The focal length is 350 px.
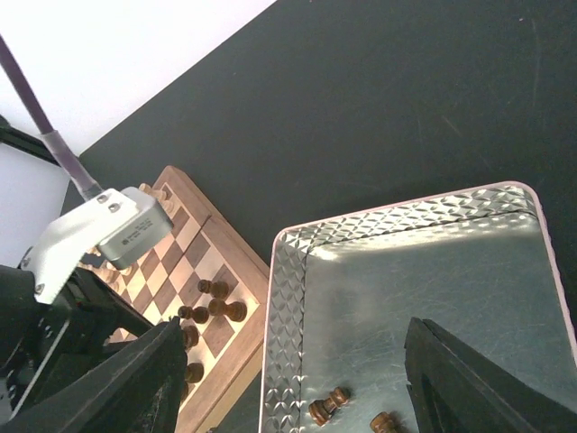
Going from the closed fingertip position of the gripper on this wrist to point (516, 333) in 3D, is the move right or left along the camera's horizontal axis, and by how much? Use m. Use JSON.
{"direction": "right", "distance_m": 0.128}

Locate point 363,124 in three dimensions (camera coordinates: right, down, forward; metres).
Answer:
(0.072, -0.084, 0.320)

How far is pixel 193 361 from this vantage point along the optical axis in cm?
31.4

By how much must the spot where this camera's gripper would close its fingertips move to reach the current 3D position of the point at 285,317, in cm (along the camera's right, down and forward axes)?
(-0.2, 3.9, 16.3)

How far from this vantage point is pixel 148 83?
657mm

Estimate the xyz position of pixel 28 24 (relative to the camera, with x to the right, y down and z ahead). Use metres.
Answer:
(-0.402, -0.302, 0.548)

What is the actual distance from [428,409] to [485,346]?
15.1cm

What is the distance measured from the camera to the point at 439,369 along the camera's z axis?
0.075m

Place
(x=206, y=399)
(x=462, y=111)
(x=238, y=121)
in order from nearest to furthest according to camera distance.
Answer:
(x=462, y=111) → (x=206, y=399) → (x=238, y=121)

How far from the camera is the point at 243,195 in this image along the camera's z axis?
38.8 cm

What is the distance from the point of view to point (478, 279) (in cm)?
21.9

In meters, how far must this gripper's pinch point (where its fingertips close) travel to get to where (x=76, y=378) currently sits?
0.152

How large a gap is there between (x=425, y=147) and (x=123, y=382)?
26.7 cm

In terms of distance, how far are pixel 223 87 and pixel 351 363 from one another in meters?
0.407

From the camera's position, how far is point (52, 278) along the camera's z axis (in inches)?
7.22

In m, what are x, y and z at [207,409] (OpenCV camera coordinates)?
(-0.063, 0.157, 0.285)

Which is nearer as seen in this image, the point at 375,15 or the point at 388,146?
the point at 388,146

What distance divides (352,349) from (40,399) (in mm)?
186

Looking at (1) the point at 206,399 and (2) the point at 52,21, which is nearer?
(1) the point at 206,399

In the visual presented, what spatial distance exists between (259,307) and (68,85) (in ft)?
2.036

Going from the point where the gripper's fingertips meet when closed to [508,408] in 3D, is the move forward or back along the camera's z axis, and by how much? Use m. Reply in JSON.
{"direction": "back", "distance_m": 0.042}

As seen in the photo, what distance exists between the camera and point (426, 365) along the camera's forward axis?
81 millimetres

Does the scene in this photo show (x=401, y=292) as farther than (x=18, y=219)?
No

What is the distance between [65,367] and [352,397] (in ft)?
0.576

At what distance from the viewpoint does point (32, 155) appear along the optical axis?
793 mm

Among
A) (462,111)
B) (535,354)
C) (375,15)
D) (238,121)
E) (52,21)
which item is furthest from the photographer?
(52,21)

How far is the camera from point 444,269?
23.2 centimetres
